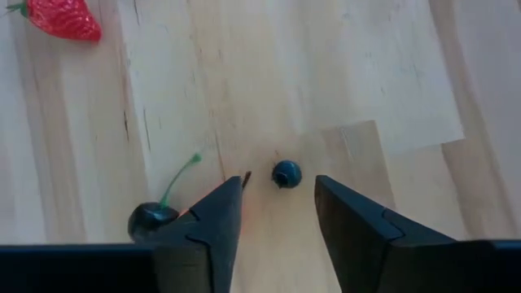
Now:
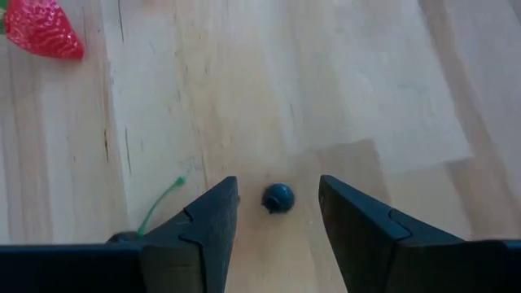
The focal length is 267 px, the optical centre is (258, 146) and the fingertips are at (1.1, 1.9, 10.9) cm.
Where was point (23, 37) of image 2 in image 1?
[45, 20]
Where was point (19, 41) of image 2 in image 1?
[41, 24]
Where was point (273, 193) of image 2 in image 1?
[282, 170]
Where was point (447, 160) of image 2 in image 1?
[442, 142]
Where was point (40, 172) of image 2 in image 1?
[65, 148]
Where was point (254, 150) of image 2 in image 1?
[264, 131]
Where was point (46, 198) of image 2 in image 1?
[73, 173]
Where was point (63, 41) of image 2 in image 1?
[82, 23]
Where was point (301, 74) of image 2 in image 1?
[309, 60]
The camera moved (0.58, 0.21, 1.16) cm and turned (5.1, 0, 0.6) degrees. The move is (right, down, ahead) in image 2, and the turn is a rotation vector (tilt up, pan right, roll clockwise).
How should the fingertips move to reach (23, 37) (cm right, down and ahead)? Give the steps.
Same point in image 1: (45, 20)
Lens distortion: small
With the camera's turn undone = (45, 20) rotated by (-5.1, 0, -0.6) degrees = (52, 50)
Shift in x = 52 − 23 = 29 px
Pixels from centre = 52 − 258 = -206 px
Depth = (focal length × move right − pixels from centre × move ahead) ÷ shift = (267 × 0.58 − (-206) × 1.16) ÷ 29 = (154.86 − (-238.96)) ÷ 29 = 393.82 ÷ 29 = 13.6 cm
Right of the camera ≈ -12.1 cm
Down from the camera ≈ -5.7 cm
Offset = (right, down, depth) − fingertips = (-12.1, -5.7, 13.6) − (1.1, 1.9, 10.9) = (-13.2, -7.6, 2.7) cm
Between the fingers? no
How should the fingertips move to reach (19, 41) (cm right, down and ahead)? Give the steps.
Same point in image 1: (41, 24)
Lens distortion: small
With the camera's turn undone = (41, 24) rotated by (-5.1, 0, -0.6) degrees = (47, 54)
Shift in x = 47 − 19 = 28 px
Pixels from centre = 47 − 258 = -211 px
Depth = (focal length × move right − pixels from centre × move ahead) ÷ shift = (267 × 0.58 − (-211) × 1.16) ÷ 28 = (154.86 − (-244.76)) ÷ 28 = 399.62 ÷ 28 = 14.3 cm
Right of the camera ≈ -13.0 cm
Down from the camera ≈ -5.7 cm
Offset = (right, down, depth) − fingertips = (-13.0, -5.7, 14.3) − (1.1, 1.9, 10.9) = (-14.1, -7.6, 3.4) cm
Between the fingers? no
